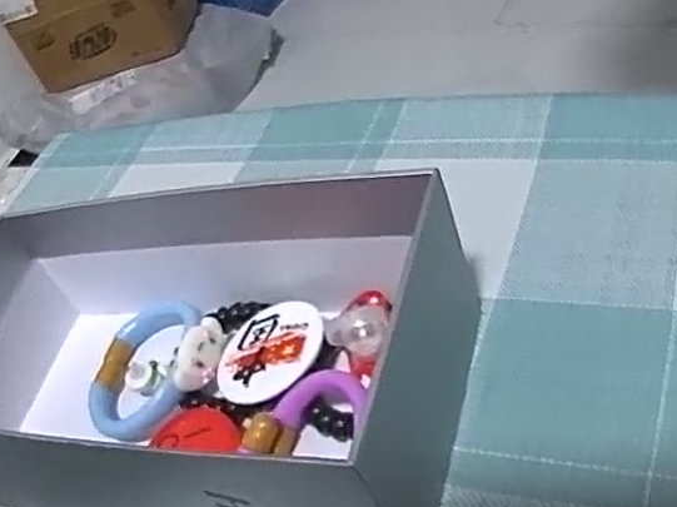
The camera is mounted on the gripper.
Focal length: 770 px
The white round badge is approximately 4.3 cm in width.
